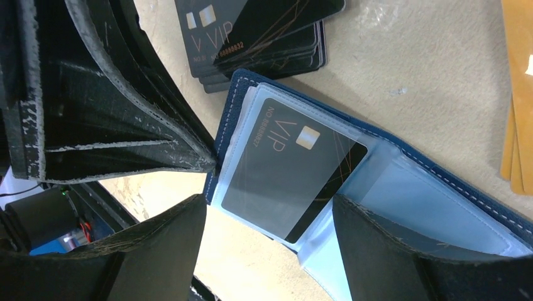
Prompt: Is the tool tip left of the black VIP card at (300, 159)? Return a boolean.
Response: true

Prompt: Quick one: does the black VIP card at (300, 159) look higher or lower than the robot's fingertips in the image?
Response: higher

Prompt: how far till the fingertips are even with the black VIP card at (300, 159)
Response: 0.4 in

